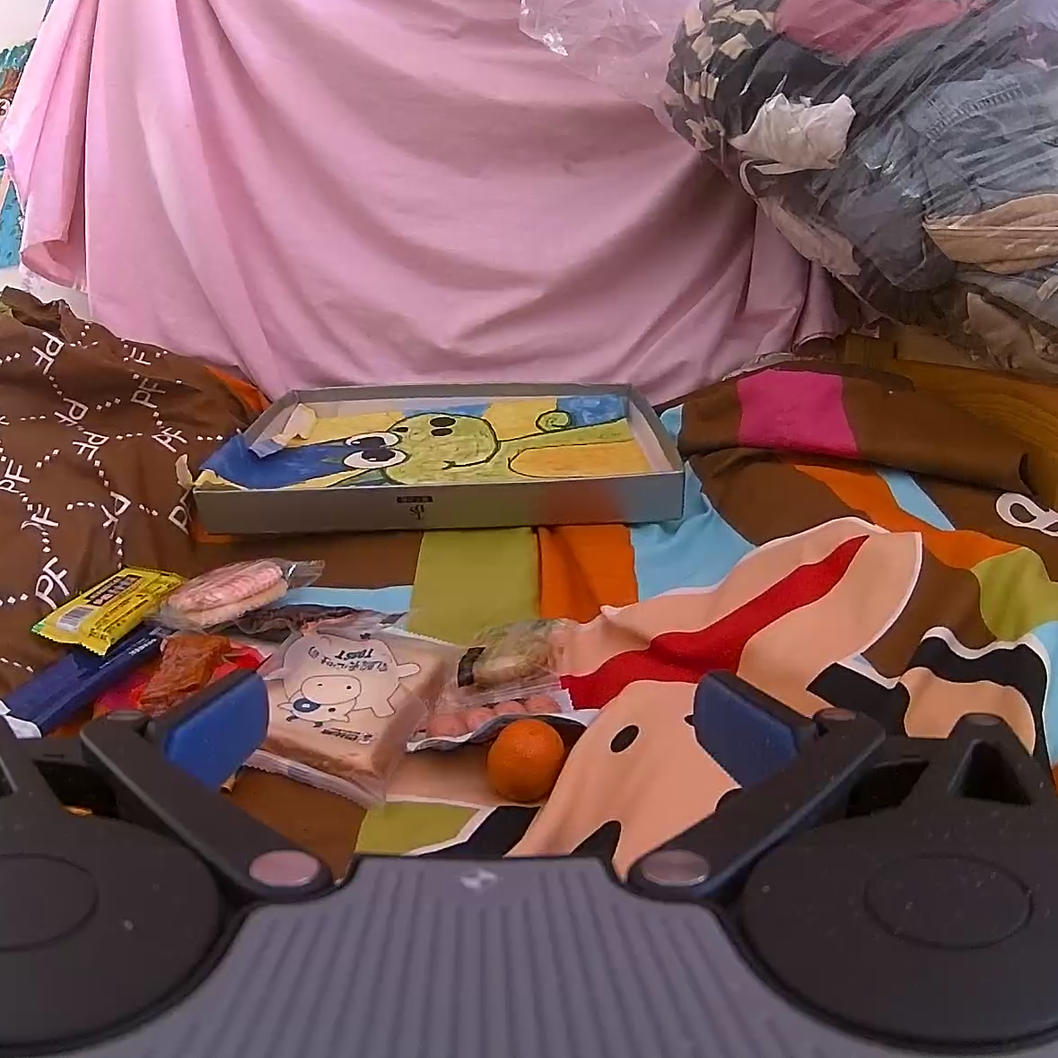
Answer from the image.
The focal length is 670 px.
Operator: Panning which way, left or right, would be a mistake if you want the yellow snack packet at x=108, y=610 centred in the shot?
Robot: Right.
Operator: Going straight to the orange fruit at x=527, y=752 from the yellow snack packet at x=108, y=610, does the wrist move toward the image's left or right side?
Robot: Right.
